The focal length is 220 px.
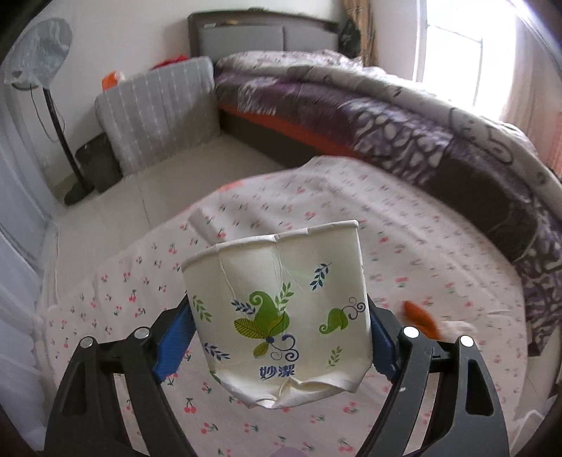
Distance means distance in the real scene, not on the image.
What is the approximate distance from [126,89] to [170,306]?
3.605 feet

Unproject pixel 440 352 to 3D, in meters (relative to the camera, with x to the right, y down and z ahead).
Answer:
(0.064, 0.047, 0.057)

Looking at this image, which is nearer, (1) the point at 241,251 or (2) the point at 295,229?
(1) the point at 241,251

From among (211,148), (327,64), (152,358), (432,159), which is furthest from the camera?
(327,64)

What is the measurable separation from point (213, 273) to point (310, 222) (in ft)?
0.74

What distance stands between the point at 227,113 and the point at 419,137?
1.03 m

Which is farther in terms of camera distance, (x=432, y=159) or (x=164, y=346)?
(x=432, y=159)

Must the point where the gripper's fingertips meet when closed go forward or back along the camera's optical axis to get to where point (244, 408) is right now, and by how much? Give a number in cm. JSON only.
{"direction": "forward", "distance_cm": 2.1}

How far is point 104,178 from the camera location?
874mm

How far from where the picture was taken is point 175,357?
73 mm

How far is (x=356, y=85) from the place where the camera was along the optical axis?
1.862 ft

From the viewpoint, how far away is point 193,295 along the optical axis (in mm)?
90

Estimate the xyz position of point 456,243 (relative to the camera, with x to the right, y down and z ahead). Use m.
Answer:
(0.282, 0.016, 0.252)

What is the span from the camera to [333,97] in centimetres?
53.6

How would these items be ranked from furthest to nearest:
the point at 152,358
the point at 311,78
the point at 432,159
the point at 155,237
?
the point at 311,78 > the point at 432,159 > the point at 155,237 > the point at 152,358

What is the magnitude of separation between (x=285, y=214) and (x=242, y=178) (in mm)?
633

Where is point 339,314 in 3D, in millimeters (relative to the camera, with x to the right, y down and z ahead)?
(26, 34, 83)

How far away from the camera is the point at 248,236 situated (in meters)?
0.29

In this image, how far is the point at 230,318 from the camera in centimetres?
8.5

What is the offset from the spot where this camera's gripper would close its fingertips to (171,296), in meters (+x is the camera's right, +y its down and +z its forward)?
(-0.127, 0.040, 0.102)

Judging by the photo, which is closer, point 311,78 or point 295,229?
point 295,229

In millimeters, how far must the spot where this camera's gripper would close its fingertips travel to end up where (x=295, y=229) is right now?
168

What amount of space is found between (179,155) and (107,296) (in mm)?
1047

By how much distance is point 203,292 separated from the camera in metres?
0.09

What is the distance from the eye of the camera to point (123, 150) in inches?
34.47

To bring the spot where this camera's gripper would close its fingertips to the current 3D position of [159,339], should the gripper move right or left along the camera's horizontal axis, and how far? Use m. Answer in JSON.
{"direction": "left", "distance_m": 0.047}

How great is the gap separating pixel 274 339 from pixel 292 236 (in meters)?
0.04
